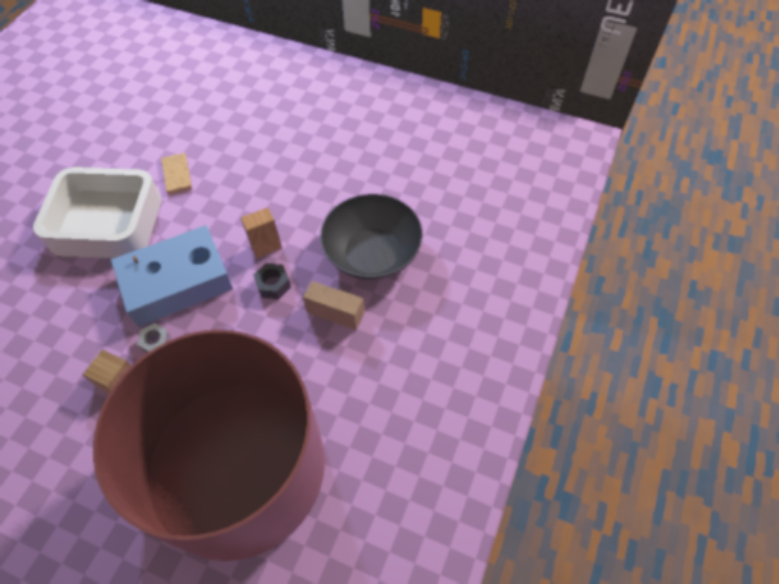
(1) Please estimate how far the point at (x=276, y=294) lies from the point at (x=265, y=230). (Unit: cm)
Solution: 6.5 centimeters
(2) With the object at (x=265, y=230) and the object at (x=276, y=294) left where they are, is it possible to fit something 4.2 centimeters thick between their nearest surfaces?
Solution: nope
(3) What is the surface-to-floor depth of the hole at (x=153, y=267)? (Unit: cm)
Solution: 0.8 centimeters
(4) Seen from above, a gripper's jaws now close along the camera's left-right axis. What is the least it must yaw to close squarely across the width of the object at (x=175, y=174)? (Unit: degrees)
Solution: 16°
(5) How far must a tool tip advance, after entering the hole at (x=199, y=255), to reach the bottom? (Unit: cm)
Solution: 1.7 centimeters
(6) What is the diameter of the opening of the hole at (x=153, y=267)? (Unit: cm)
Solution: 1.6 centimeters
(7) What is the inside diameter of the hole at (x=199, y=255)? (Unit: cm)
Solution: 2.2 centimeters
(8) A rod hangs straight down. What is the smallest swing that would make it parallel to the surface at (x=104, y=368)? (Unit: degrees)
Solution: 90°
